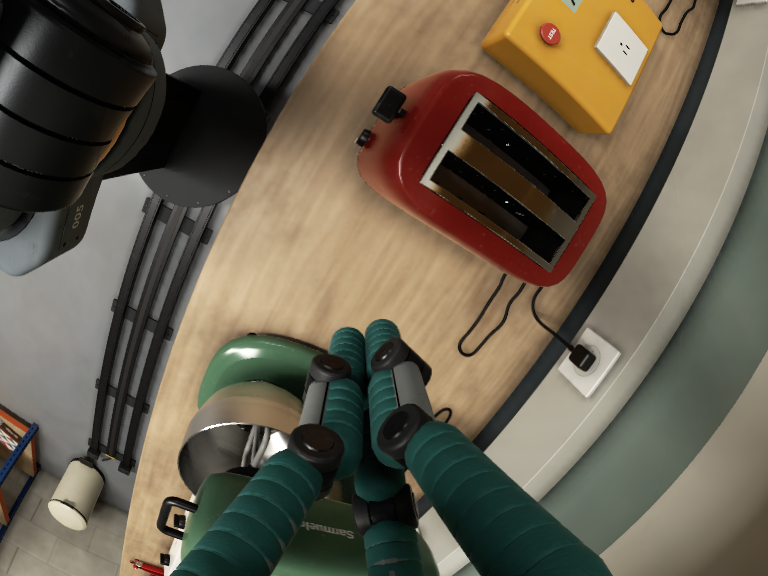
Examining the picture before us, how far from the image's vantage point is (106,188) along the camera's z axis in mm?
1150

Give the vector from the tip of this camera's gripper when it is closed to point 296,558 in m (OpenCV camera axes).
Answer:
(-0.078, 0.232, 0.132)

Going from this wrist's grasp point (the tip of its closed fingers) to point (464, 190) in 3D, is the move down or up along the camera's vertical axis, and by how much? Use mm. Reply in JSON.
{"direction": "up", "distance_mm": 141}

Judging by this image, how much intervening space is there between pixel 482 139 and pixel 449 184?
6.6 centimetres

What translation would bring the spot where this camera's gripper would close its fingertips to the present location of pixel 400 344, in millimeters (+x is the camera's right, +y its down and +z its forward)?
(13, -11, -37)

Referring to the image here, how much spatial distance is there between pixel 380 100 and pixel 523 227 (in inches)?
9.30

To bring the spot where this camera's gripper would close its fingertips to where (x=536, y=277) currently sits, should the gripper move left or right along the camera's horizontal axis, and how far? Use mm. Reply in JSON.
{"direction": "right", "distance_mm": 174}

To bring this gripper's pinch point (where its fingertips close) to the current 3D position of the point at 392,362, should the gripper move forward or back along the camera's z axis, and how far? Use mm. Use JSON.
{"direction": "back", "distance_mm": 40}

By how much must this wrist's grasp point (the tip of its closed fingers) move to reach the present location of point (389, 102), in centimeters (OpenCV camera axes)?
(1.2, -20.4, 16.3)

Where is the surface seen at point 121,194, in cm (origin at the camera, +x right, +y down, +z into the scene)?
(-99.9, -35.6, 117.4)

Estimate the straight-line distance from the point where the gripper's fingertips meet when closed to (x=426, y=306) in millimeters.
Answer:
439

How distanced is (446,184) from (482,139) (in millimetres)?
68

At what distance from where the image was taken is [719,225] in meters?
0.41

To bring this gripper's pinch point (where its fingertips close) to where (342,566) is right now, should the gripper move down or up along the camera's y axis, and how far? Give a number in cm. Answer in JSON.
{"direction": "down", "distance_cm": 25.4}

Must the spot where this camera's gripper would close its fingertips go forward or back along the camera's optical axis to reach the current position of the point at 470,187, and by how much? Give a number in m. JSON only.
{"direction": "forward", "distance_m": 0.252}

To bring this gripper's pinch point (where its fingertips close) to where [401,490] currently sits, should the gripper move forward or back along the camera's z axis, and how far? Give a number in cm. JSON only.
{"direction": "back", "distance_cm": 6.4}

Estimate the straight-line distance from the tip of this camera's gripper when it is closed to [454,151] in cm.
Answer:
23.6

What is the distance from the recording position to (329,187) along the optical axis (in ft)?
1.65

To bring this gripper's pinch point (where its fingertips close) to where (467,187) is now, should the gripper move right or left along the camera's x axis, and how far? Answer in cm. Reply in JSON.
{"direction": "right", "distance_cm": 10.2}

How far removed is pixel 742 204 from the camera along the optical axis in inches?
16.00
